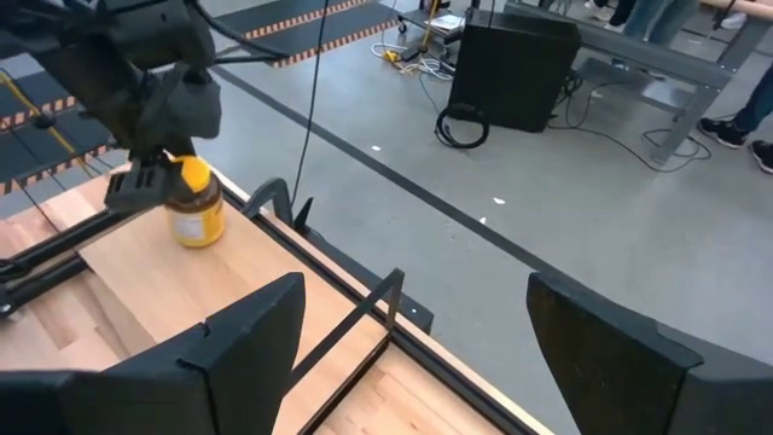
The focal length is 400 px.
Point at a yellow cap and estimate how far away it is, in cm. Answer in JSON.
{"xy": [197, 174], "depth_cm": 48.8}
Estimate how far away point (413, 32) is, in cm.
319.1
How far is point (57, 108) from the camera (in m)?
2.094
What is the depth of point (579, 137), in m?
2.419
